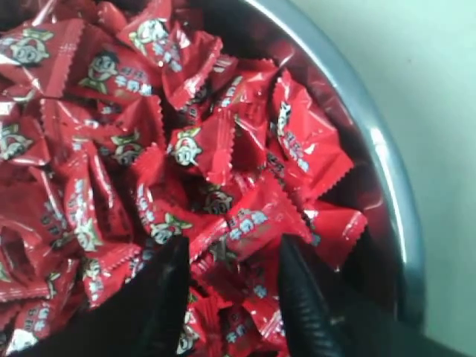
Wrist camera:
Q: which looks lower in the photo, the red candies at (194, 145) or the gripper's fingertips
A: the gripper's fingertips
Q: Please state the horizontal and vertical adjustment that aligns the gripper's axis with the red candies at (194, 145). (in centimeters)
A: 1.4 cm left; 3.3 cm up
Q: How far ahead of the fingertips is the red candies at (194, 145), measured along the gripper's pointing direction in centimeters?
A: 2.2 cm
